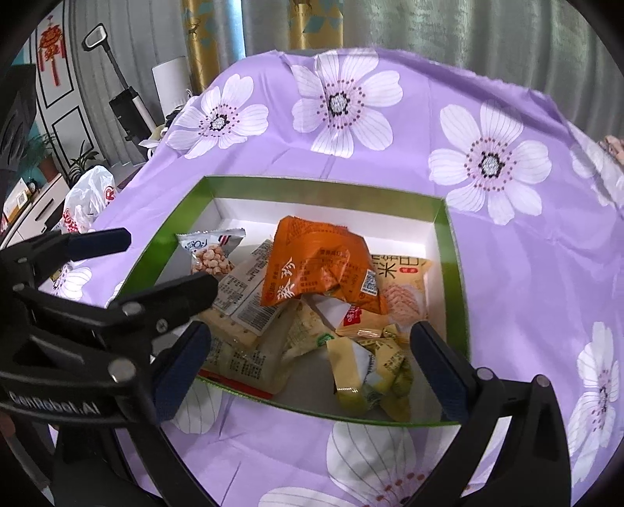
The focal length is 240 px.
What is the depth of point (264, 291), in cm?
16.3
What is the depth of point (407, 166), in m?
0.386
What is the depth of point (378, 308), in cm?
17.7
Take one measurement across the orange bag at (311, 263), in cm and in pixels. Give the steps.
Real size ≈ 7.9 cm
Opposite edges: (268, 260), (375, 268)
Size in pixels = √((375 − 268)² + (268 − 260)²) = 107 px
